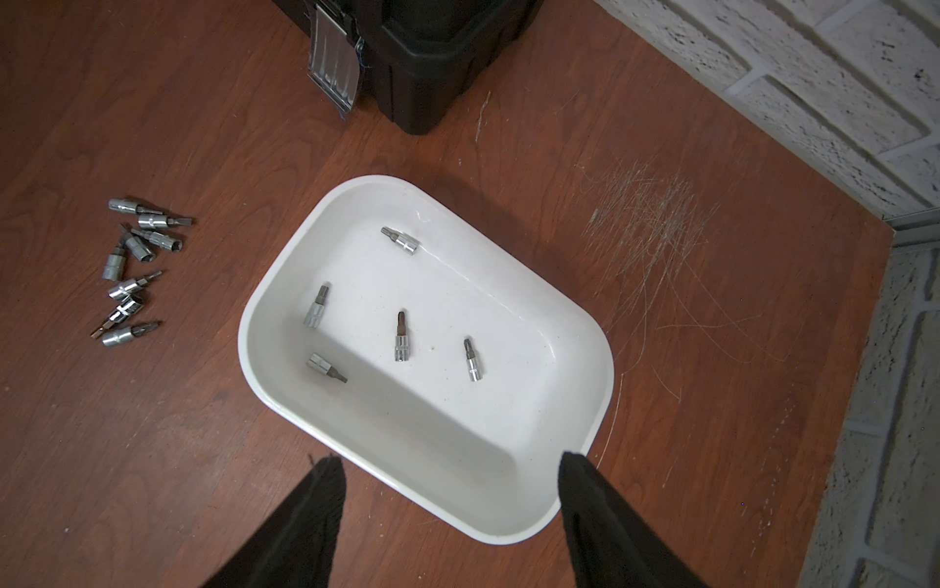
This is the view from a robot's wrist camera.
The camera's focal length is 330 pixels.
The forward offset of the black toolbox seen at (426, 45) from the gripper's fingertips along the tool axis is 6.9 in.
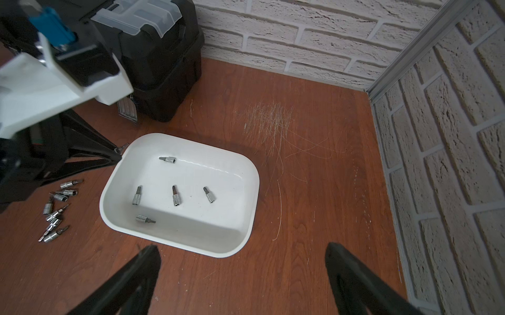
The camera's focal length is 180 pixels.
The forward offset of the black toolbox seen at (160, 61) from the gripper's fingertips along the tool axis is 11.2 in.
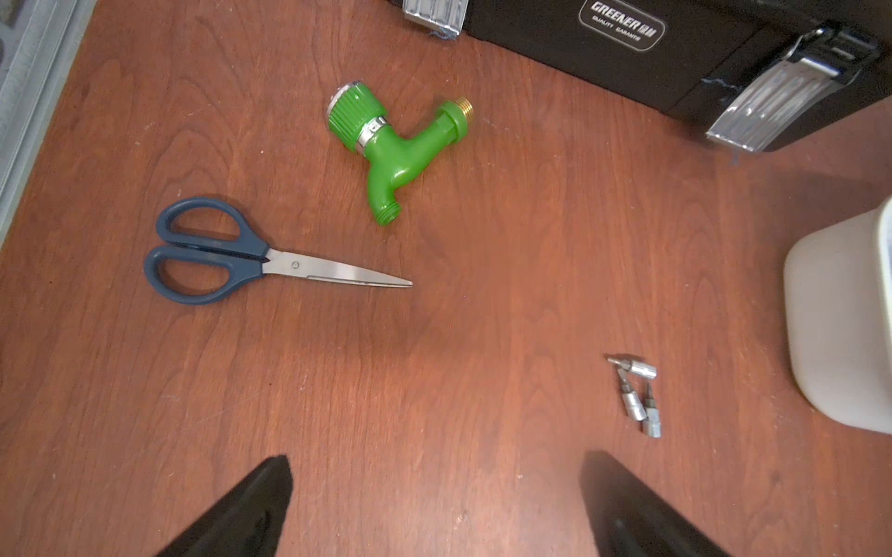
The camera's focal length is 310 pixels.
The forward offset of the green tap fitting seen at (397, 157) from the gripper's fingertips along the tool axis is 6.6 in.
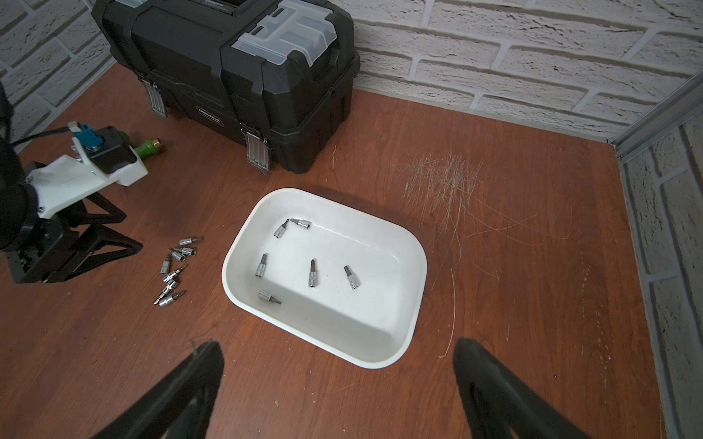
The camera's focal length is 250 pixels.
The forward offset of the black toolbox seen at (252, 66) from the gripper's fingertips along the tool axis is 11.6 in.
